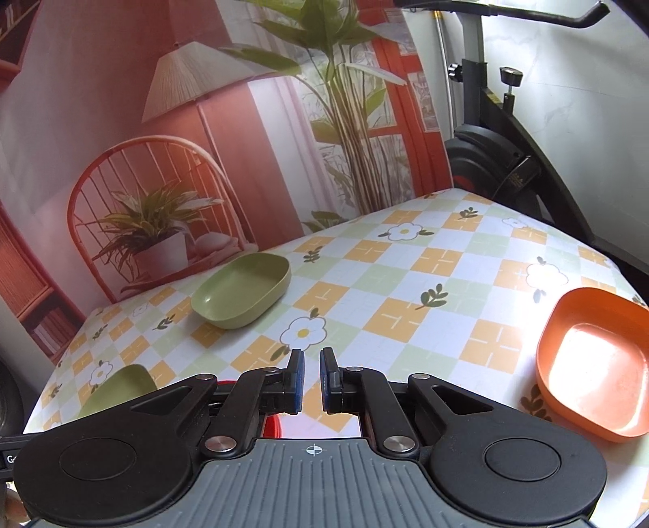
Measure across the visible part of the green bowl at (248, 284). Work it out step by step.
True size: about 14.3 cm
Edge pixels: (207, 320), (281, 256)
Apparent size = sqrt((281 - 207)^2 + (320 - 256)^2) = 98 px
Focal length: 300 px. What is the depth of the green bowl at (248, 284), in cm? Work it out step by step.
Depth = focal length * true size / apparent size = 300 * 14.3 / 98 = 43.8 cm
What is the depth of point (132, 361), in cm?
40.7
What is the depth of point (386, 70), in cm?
52.3
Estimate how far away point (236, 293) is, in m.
0.46
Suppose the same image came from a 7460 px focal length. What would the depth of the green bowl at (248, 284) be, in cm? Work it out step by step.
Depth = focal length * true size / apparent size = 7460 * 14.3 / 98 = 1088.6 cm
